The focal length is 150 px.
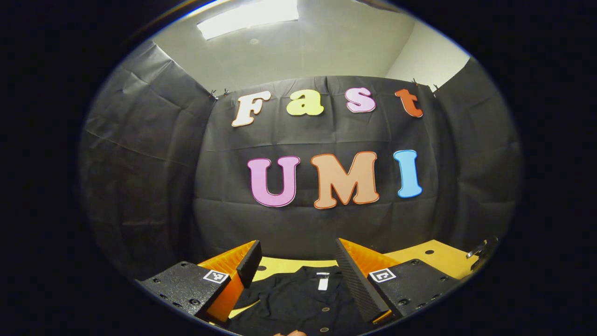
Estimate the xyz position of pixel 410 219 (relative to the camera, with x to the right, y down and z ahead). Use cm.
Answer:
(57.8, 28.7, 55.7)

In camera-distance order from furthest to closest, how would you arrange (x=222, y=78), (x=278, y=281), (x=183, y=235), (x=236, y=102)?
(x=222, y=78), (x=236, y=102), (x=183, y=235), (x=278, y=281)

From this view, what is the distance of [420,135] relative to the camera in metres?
0.594

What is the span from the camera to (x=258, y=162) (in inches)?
30.93

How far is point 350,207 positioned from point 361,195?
87 millimetres

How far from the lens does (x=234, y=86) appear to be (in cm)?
197.2

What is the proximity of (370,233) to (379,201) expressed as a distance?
0.192 metres

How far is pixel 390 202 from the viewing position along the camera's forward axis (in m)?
0.618

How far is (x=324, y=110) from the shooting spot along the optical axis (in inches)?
30.33

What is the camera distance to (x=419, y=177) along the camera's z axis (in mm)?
582

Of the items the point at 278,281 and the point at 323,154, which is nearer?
the point at 278,281

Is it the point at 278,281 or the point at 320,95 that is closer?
the point at 278,281

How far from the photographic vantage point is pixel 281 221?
2.308 ft

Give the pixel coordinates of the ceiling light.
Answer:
(246, 12)

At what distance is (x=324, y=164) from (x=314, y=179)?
0.311ft

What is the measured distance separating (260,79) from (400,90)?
81.70 inches

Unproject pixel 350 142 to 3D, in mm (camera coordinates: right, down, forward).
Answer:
(266, -160, 701)

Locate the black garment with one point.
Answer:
(298,304)

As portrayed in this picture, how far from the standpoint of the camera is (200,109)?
33.41 inches
